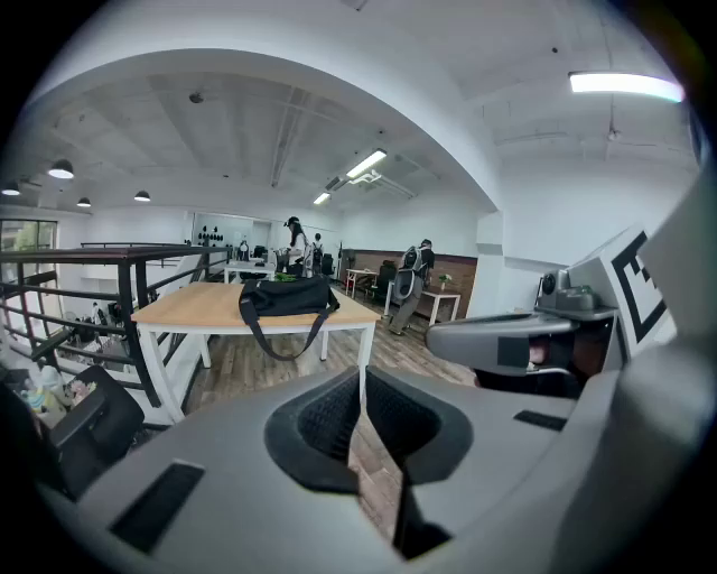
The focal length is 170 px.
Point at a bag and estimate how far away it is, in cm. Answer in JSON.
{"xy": [309, 296], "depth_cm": 82.1}
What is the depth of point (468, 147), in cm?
139.0
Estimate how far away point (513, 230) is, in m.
1.928
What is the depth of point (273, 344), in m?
1.726
